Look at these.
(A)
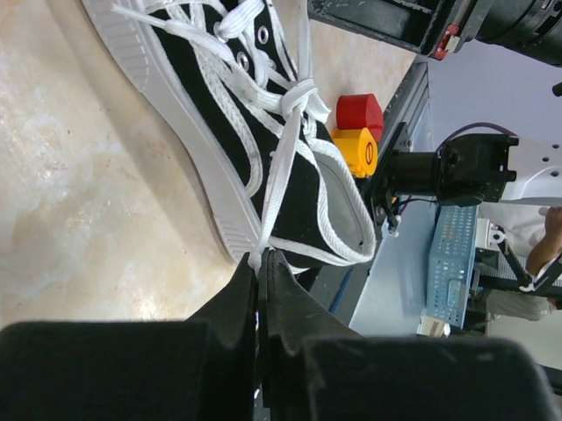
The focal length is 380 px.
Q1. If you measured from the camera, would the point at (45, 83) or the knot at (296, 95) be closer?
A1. the point at (45, 83)

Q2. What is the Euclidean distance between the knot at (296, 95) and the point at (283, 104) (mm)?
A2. around 8mm

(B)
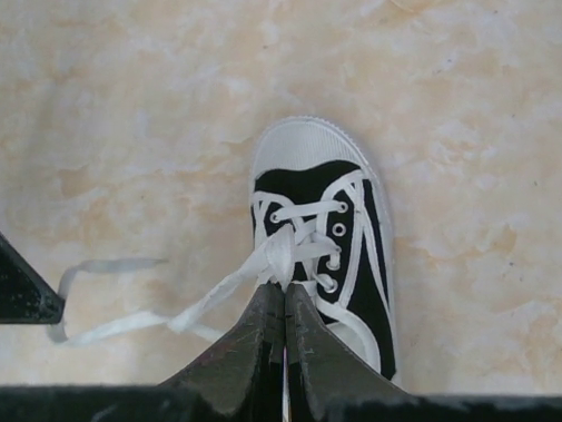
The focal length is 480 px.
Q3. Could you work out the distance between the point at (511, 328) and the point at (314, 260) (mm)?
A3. around 143mm

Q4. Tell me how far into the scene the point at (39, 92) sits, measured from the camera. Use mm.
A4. around 461mm

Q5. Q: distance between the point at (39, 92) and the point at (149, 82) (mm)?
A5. around 113mm

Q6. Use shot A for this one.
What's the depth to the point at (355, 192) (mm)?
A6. around 241mm

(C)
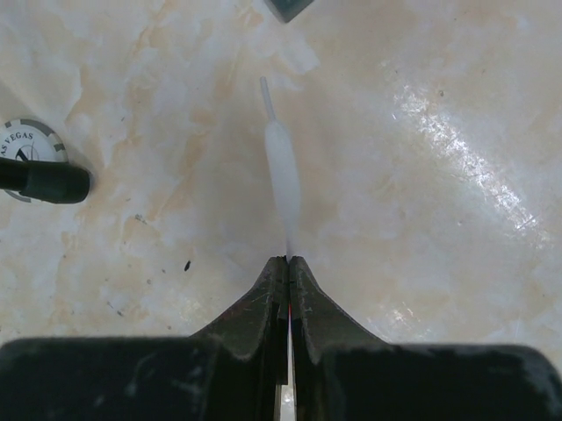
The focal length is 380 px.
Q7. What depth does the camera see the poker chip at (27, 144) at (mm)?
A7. around 185mm

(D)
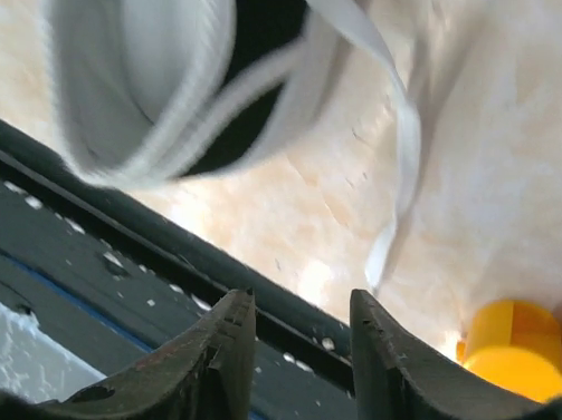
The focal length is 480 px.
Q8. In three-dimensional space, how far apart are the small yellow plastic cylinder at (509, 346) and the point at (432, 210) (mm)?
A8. around 60mm

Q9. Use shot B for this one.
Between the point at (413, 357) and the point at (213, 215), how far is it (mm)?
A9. around 183mm

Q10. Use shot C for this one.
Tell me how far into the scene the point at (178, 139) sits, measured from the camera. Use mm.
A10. around 175mm

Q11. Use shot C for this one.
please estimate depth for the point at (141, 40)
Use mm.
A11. around 170mm

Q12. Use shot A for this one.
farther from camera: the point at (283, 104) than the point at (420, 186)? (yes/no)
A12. no

